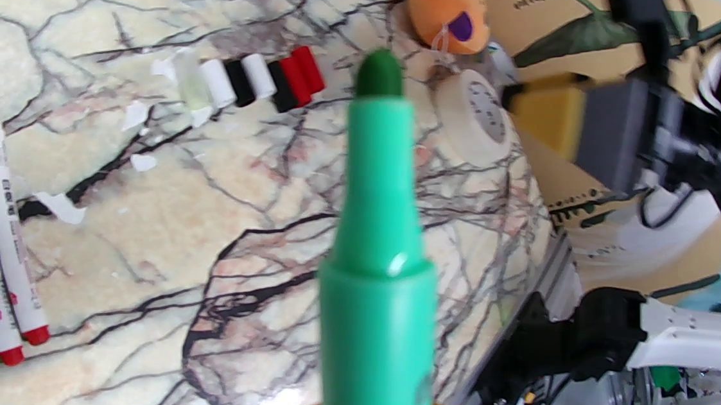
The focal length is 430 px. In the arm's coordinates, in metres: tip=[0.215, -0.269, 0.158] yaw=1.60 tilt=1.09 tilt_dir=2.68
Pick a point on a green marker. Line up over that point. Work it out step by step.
Green marker: at (377, 279)
Where the gripper would land: (160, 380)
Offset right in the image ≈ -0.037 m, ignoring height (the point only appears right of the landing spot because of the viewpoint)
Offset up in the image ≈ 0.015 m
Image right, in the arm's axes = (cos(yaw), sin(yaw)) = (cos(1.60), sin(1.60)) = (-0.029, 1.000)
Image up, in the arm's axes = (-sin(yaw), cos(yaw)) = (-1.000, -0.029)
Move = offset right * image right + offset up * image up = -0.037 * (-0.029, 1.000) + 0.015 * (-1.000, -0.029) = (-0.014, -0.037) m
New position = tip + move = (0.215, -0.269) + (-0.014, -0.037) = (0.201, -0.306) m
Distance to move = sqrt((-0.014)^2 + (-0.037)^2) = 0.040 m
Lined up to begin with (within 0.02 m)? 0.040 >= 0.02, so no
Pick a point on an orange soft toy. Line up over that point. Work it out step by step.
Orange soft toy: at (446, 3)
Where the gripper would land: (160, 380)
Offset right in the image ≈ 0.205 m
Offset up in the image ≈ 0.382 m
Image right, in the arm's axes = (cos(yaw), sin(yaw)) = (cos(1.60), sin(1.60)) = (-0.029, 1.000)
Image up, in the arm's axes = (-sin(yaw), cos(yaw)) = (-1.000, -0.029)
Move = offset right * image right + offset up * image up = 0.205 * (-0.029, 1.000) + 0.382 * (-1.000, -0.029) = (-0.388, 0.194) m
New position = tip + move = (0.215, -0.269) + (-0.388, 0.194) = (-0.173, -0.075) m
Distance to move = sqrt((-0.388)^2 + 0.194^2) = 0.434 m
Lined up to begin with (within 0.02 m)? 0.434 >= 0.02, so no
